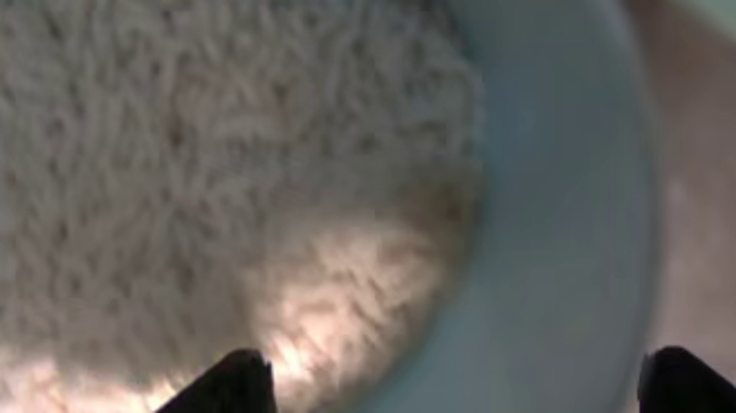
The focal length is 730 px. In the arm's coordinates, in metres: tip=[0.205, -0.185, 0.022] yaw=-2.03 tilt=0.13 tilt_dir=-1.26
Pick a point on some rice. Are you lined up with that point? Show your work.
Rice: pixel (155, 162)
Where the gripper would land: (432, 288)
Gap right in the image: about -0.042 m
Gap up in the image: about 0.022 m
Image right, in the arm's axes = (cos(yaw), sin(yaw)) = (cos(-2.03), sin(-2.03)) = (-0.443, -0.896)
Image up, in the arm's axes = (-sin(yaw), cos(yaw)) = (0.896, -0.443)
Move = gap right * image right + gap up * image up = -0.042 * (-0.443, -0.896) + 0.022 * (0.896, -0.443) = (0.038, 0.028) m
Goal = tip + move = (0.205, -0.185) + (0.038, 0.028) = (0.243, -0.157) m
Distance to move = sqrt(0.038^2 + 0.028^2) = 0.047 m
Lined up (within 0.02 m)? 0.047 >= 0.02, so no
